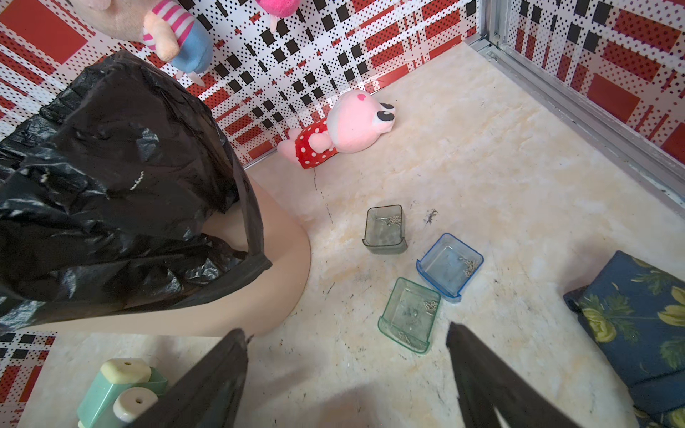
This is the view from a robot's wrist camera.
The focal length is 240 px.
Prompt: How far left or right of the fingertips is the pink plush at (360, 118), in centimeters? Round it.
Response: 2 centimeters to the right.

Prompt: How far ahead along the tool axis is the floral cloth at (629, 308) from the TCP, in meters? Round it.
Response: 0.07 meters.

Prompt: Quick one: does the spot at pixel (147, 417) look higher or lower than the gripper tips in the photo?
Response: Lower.

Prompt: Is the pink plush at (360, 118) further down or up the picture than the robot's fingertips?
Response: Up.

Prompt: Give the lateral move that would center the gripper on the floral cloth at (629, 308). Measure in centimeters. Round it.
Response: 22 centimeters to the right.

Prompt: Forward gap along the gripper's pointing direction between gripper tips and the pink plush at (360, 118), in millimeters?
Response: 339 millimeters.

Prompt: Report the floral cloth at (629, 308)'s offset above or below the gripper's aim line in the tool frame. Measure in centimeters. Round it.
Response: 6 centimeters down.

